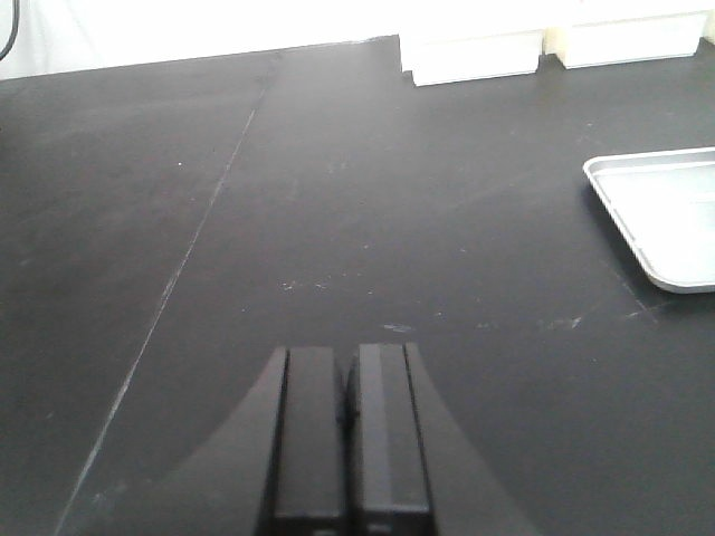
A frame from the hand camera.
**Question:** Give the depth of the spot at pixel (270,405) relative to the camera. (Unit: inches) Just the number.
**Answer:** 3.6

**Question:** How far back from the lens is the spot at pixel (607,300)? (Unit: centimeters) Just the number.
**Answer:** 30.5

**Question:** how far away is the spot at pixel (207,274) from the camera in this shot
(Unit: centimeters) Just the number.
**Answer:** 37.1

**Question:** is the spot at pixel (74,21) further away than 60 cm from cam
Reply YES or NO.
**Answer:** YES.

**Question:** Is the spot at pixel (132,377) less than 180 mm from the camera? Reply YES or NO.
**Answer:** NO.

